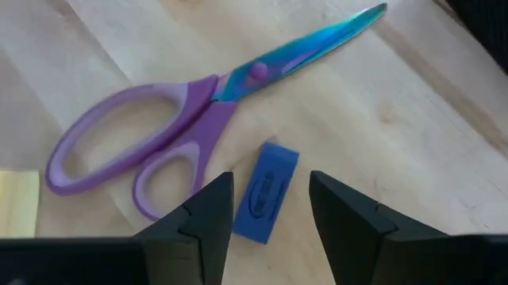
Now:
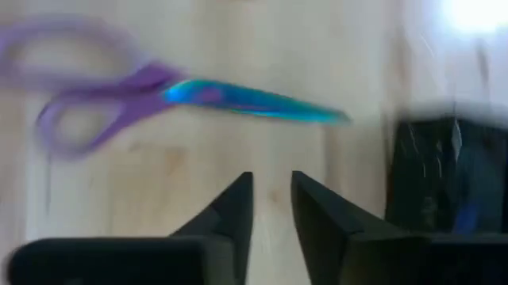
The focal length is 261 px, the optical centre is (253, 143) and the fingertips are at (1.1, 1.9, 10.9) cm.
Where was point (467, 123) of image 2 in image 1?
out of view
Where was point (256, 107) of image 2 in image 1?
[302, 56]
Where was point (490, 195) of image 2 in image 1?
out of view
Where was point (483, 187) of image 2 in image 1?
out of view
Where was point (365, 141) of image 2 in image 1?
[416, 12]
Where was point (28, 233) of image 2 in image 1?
out of view
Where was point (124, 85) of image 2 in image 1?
[183, 117]
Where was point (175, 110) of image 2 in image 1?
[241, 112]
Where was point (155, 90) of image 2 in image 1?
[211, 104]
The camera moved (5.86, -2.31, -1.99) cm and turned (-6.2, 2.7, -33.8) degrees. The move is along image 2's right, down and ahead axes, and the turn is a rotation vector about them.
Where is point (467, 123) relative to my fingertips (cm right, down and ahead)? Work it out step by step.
In image 1: out of view, so can't triangulate
Estimated depth ≈ 17.0 cm
Right of the camera ≈ 14.2 cm
Down from the camera ≈ -1.3 cm
Offset = (right, down, depth) - fingertips = (14.2, -1.3, 17.0) - (1.1, 1.9, 10.9) = (13.1, -3.2, 6.1) cm
Is that point where the fingertips would close? no
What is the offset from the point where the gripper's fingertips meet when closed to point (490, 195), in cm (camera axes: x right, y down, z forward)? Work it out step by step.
In image 1: out of view, so can't triangulate
Estimated depth ≈ 17.2 cm
Right of the camera ≈ 15.9 cm
Down from the camera ≈ 3.5 cm
Offset = (right, down, depth) - fingertips = (15.9, 3.5, 17.2) - (1.1, 1.9, 10.9) = (14.8, 1.6, 6.3) cm
Is that point where the fingertips would close? no
